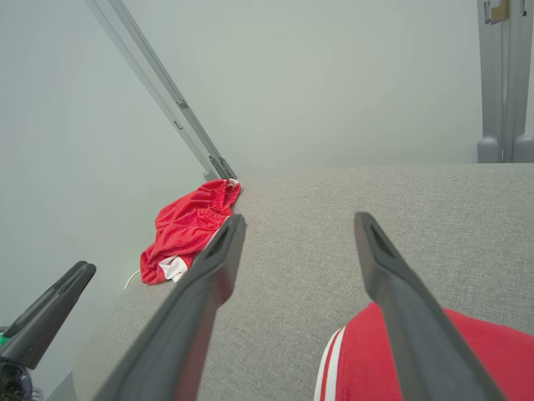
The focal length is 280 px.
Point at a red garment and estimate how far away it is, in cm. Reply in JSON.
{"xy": [193, 216], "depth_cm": 51.7}
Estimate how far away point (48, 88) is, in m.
0.727
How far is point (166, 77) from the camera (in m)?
0.989
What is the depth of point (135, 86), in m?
0.903
